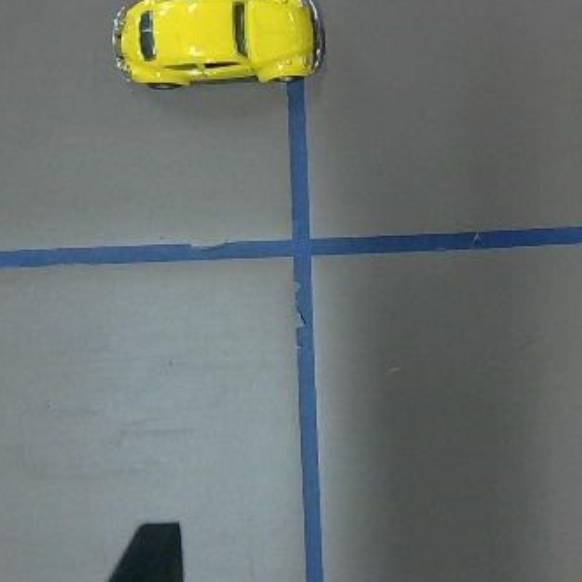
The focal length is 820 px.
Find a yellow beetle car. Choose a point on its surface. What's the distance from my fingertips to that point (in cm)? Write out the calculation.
Where the fingertips would meet: pixel (425, 543), depth ≈ 16.0 cm
Yellow beetle car: pixel (199, 37), depth ≈ 43.1 cm
Ahead = object depth − fingertip depth = 43.1 − 16.0 = 27.1 cm
Right of the fingertips ≈ -9.8 cm
Down from the fingertips ≈ -17.0 cm
Straight-line distance = √(ahead² + right² + down²) = √(27.1² + (-9.8)² + (-17.0)²) = 33.5 cm
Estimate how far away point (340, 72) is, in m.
0.470
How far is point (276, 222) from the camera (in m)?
0.475
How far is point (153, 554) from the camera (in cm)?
13.2
